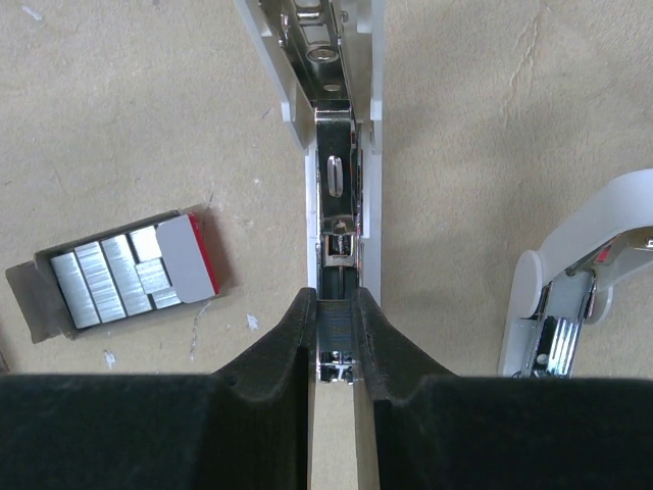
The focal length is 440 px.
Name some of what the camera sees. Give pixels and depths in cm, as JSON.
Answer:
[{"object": "stapler", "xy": [335, 184], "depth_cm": 14.2}, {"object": "staples", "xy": [118, 276], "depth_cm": 19.1}]

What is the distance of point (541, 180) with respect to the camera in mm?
172

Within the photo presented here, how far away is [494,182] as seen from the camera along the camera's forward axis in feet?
0.573

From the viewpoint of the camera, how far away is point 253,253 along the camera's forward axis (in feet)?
0.625

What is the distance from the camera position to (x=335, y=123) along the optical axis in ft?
0.434

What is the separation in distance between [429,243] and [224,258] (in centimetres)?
8.7

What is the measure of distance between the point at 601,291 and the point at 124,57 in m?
0.205

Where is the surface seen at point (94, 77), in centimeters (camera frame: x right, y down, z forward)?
(-9.6, -7.0, 18.7)

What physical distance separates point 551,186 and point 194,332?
0.163 metres

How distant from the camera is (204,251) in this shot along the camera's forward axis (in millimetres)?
181

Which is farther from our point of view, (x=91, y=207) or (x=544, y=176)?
(x=91, y=207)

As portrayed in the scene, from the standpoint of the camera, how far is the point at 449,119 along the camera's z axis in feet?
0.568

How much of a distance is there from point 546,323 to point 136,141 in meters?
0.180

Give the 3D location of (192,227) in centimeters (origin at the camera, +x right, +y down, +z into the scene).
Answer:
(-5.3, -0.7, 17.8)

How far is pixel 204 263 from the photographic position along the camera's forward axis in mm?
179

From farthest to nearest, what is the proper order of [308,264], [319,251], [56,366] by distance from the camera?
[56,366] → [308,264] → [319,251]

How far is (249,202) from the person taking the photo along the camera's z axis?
0.187 meters

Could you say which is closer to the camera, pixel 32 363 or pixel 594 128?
pixel 594 128
